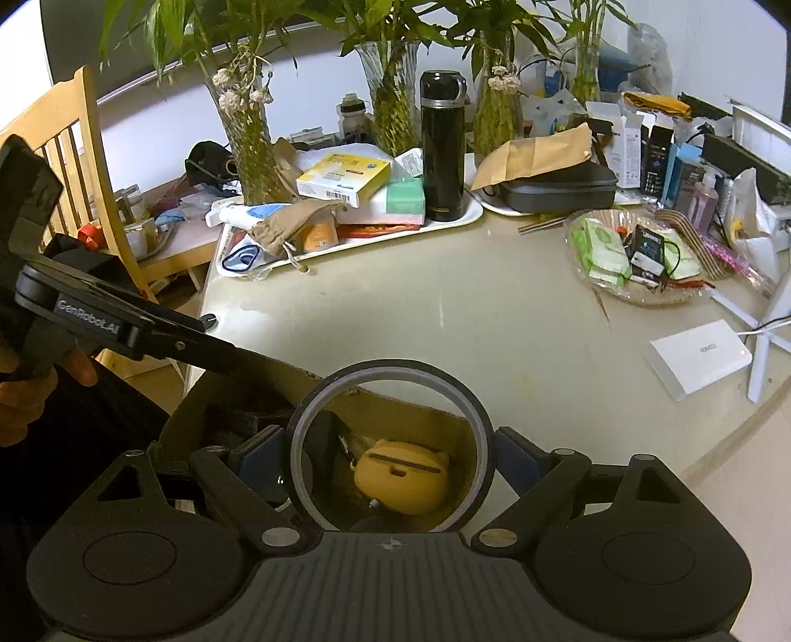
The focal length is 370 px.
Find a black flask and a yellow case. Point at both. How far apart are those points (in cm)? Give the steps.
Black flask: at (441, 148), depth ≈ 48.7 cm
Yellow case: at (403, 482), depth ≈ 24.7 cm
Offset across the image ≈ 38.7 cm
Depth offset = 48.7 - 24.7 = 24.0 cm
Total distance = sqrt(offset across the image^2 + depth offset^2) = sqrt(38.7^2 + 24.0^2) = 45.5 cm
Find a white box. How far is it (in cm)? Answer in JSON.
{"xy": [700, 356], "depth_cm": 31.3}
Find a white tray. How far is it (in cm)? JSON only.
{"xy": [475, 213], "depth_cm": 56.2}
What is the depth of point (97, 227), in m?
0.555
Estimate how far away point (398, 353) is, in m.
0.395
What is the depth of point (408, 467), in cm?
25.6
